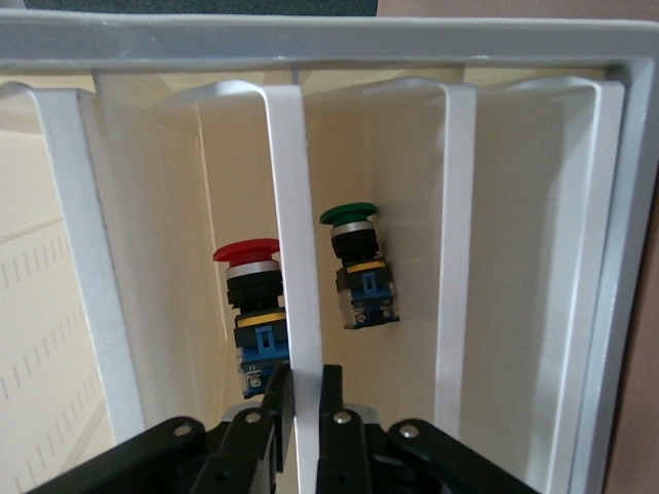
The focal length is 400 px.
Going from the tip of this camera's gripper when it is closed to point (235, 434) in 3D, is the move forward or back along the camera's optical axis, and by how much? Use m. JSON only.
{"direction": "back", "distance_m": 0.054}

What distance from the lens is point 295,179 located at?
129 mm

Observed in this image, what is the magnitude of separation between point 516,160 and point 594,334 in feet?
0.31

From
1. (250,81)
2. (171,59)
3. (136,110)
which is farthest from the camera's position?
(136,110)

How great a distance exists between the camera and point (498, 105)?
0.21m

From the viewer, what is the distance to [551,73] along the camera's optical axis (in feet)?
0.50

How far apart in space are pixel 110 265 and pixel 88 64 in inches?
2.40

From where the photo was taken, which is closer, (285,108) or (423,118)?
(285,108)

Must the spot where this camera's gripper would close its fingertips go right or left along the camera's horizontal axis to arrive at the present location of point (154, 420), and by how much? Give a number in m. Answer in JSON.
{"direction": "left", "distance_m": 0.060}

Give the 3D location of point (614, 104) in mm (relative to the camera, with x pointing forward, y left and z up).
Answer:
(156, -111, 58)

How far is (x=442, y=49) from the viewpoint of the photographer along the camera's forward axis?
0.13 meters

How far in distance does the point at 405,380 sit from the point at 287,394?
0.330 feet

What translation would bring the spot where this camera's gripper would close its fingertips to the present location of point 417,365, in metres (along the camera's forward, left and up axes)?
(0.042, -0.054, 0.003)

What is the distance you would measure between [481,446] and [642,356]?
5.16 inches

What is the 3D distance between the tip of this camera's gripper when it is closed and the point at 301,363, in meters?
0.03

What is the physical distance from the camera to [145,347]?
0.15 m

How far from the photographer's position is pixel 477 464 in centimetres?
9.6

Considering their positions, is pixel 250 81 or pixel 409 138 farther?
pixel 409 138

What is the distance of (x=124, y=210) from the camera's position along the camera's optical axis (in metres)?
0.14

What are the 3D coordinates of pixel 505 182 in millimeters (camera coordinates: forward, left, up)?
(222, -96, 38)

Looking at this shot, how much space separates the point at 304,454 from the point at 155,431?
0.211ft

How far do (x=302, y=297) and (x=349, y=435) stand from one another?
49mm

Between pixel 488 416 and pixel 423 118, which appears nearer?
pixel 423 118

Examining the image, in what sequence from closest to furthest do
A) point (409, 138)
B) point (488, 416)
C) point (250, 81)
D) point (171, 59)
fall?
point (171, 59) → point (250, 81) → point (409, 138) → point (488, 416)

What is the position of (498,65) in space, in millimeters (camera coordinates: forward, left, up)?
(142, -59, 67)

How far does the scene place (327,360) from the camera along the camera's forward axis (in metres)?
0.33

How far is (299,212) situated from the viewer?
13.3 centimetres
